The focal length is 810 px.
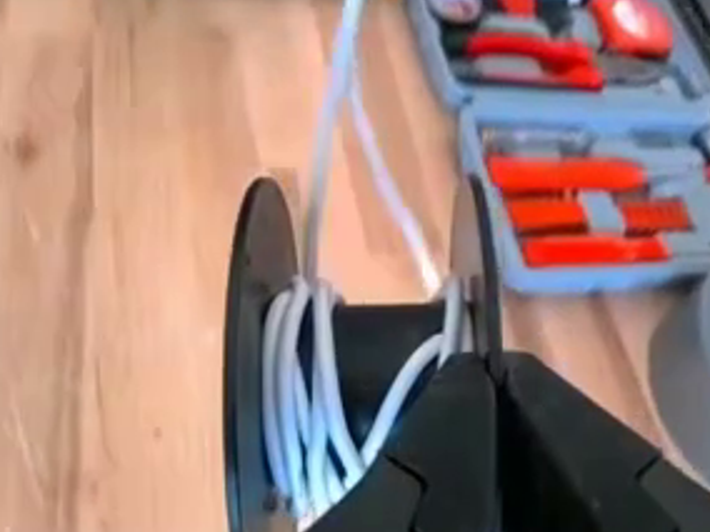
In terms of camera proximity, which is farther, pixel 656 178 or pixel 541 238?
pixel 656 178

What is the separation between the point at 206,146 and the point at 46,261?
0.105 m

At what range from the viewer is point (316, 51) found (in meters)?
0.499

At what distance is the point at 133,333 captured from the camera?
0.369 m

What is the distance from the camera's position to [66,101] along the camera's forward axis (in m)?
0.433

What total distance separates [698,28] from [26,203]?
1.566ft

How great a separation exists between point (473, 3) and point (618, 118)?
12.6 cm

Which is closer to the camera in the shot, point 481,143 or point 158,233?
point 158,233

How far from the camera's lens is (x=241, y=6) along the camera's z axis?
0.507 m

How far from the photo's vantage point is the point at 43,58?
1.464 feet

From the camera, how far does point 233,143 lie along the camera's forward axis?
443 millimetres

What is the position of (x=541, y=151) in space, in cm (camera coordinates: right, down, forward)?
(11.2, -6.9, 46.9)

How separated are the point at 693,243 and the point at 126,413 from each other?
0.320 metres

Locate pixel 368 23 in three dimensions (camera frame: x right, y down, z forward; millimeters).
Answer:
(10, -160, 524)

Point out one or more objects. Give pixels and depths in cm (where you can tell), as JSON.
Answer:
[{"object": "straight strand", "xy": [346, 36]}, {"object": "small black spool", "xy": [361, 373], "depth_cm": 12.3}]

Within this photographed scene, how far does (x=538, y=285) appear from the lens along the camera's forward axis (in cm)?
41.7

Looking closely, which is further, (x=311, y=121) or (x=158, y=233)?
(x=311, y=121)

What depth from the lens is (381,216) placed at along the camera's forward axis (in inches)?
17.22
